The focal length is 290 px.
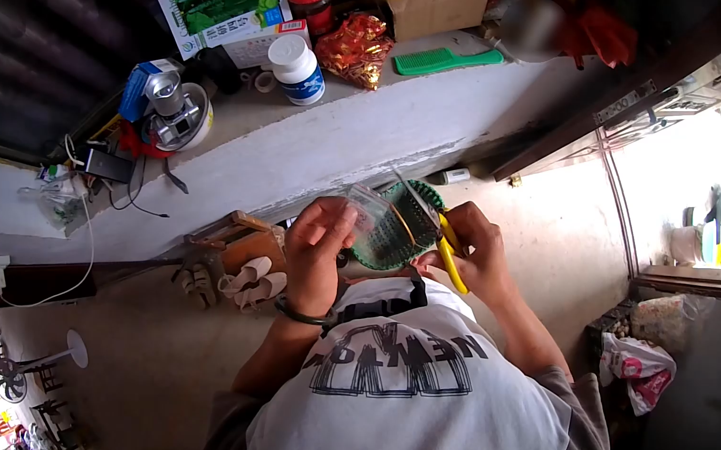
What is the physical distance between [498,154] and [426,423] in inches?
51.76

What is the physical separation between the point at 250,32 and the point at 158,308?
1858 millimetres

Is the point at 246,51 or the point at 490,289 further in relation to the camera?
the point at 246,51

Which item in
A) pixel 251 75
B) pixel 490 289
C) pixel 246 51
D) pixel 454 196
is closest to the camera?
pixel 490 289

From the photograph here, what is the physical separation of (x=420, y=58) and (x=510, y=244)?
1.24 meters

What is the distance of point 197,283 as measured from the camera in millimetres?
1463

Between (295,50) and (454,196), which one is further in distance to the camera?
(454,196)

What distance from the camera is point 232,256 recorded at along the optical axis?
1.19m

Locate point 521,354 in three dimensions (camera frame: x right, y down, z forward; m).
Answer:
(0.225, 0.178, 0.332)

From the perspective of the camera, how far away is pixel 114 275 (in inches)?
60.23

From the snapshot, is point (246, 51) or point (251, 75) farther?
point (251, 75)

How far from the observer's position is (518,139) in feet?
3.65

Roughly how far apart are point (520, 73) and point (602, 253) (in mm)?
1654

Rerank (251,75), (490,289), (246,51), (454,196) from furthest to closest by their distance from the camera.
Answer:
(454,196) → (251,75) → (246,51) → (490,289)

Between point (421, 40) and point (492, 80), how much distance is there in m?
0.18

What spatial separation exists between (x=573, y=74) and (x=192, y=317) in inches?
81.59

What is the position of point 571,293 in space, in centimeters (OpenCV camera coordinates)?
(132.9, 42.7, 144.9)

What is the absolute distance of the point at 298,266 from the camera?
11.18 inches

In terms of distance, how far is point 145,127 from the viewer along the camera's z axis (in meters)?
0.43

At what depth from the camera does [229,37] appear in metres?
0.36

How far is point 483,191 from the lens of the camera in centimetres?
140.0

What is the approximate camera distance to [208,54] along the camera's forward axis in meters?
0.36

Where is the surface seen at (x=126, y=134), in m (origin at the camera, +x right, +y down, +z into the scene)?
(-0.517, -0.203, 0.471)
